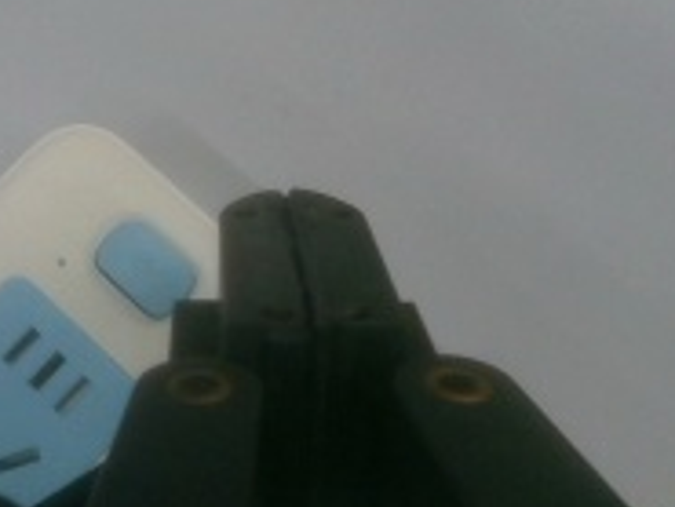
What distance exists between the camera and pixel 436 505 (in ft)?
0.218

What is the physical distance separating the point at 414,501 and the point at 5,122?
139 millimetres

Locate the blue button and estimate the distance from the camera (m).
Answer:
(147, 264), 0.143 m

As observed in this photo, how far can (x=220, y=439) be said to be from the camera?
66mm

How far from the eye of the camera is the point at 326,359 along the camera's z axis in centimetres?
8.3

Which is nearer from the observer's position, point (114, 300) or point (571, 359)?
point (114, 300)

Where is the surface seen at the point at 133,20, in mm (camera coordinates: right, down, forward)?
(-49, -56, 181)

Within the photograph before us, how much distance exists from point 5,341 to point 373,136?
0.096 m

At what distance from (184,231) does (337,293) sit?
65 mm

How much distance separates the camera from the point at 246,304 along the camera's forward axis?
8.5cm

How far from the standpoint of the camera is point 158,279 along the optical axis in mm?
143

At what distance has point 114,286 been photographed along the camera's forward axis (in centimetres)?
14.2

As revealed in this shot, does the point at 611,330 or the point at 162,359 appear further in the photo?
the point at 611,330

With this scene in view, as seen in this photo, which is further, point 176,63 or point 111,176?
point 176,63

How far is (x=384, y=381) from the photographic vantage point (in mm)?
84

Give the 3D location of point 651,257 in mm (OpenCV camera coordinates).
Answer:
(72, 0, 198)

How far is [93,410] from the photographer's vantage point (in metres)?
0.137

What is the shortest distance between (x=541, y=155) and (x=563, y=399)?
0.056 meters
